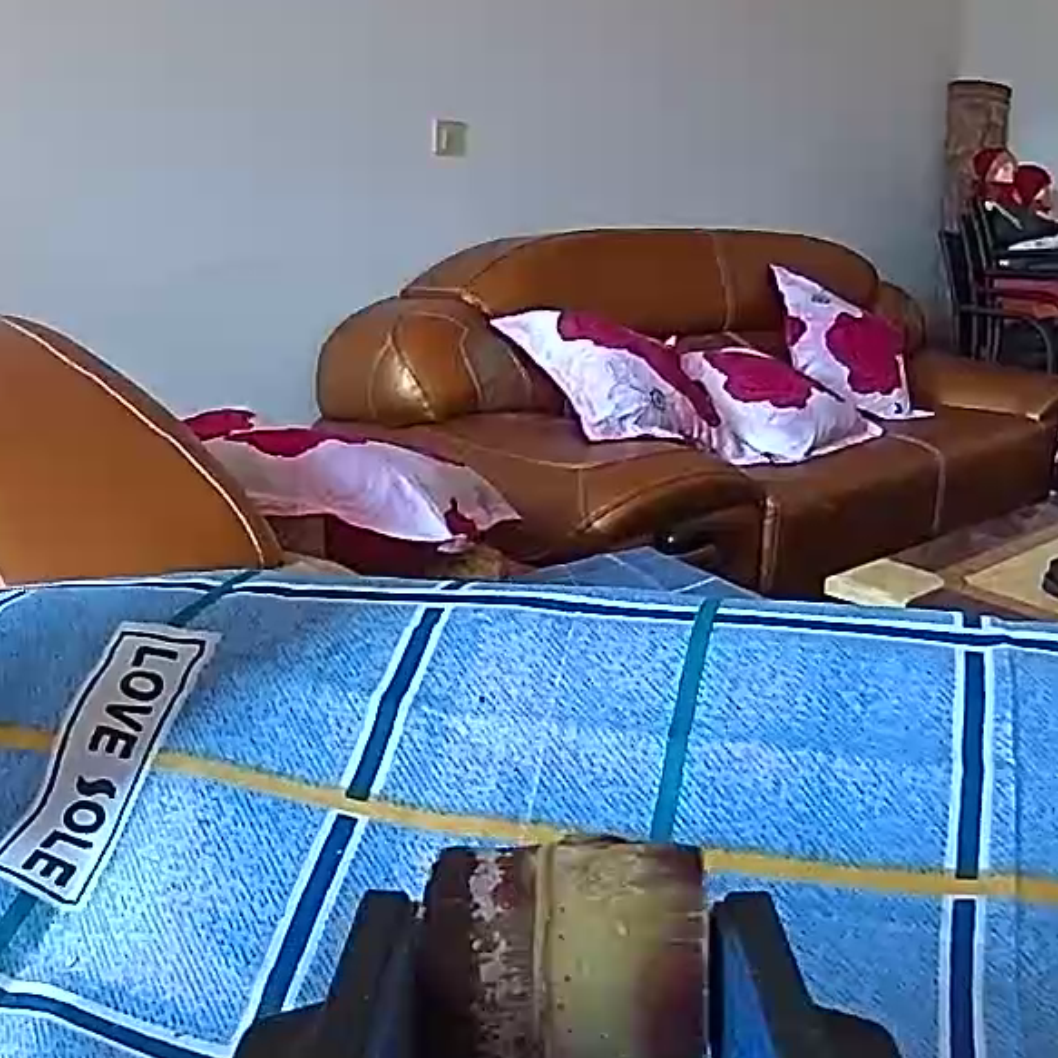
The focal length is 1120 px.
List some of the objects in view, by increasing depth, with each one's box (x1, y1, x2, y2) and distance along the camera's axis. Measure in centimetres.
pink and white pillow: [185, 410, 517, 546]; 137.9 cm
pink and white pillow: [492, 309, 751, 463]; 218.7 cm
pink and white pillow: [682, 343, 878, 465]; 240.9 cm
pink and white pillow: [773, 265, 926, 419]; 290.4 cm

